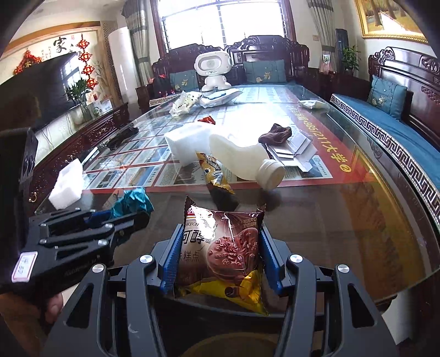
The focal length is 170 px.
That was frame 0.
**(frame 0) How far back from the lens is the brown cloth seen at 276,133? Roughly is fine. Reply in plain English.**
Relative to the camera, the brown cloth seen at 276,133 sits at a depth of 31 cm.

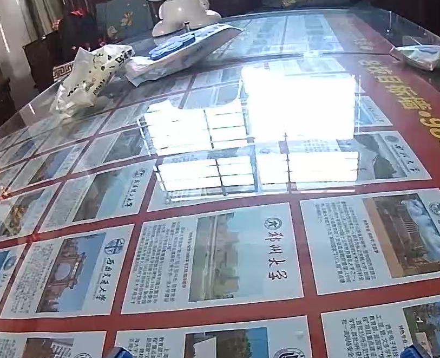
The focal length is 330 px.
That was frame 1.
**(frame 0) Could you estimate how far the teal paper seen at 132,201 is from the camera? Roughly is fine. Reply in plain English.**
From where the picture was taken, the teal paper seen at 132,201 is about 15 cm away.

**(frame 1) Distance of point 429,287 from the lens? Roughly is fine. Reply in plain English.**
From the lens, point 429,287 is about 13 cm away.

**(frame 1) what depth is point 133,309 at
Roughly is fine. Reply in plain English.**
The camera is separated from point 133,309 by 16 cm.

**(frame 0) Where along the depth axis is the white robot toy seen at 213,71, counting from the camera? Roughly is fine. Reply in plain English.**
The z-distance from the camera to the white robot toy seen at 213,71 is 97 cm.

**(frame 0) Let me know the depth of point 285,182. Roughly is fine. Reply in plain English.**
Point 285,182 lies at roughly 24 cm from the camera.

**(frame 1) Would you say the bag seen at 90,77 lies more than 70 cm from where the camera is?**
no

